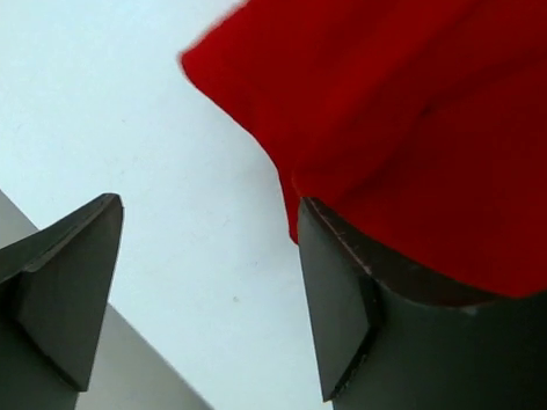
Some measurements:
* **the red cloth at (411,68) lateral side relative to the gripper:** Right
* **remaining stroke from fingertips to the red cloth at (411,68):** 2.3 in
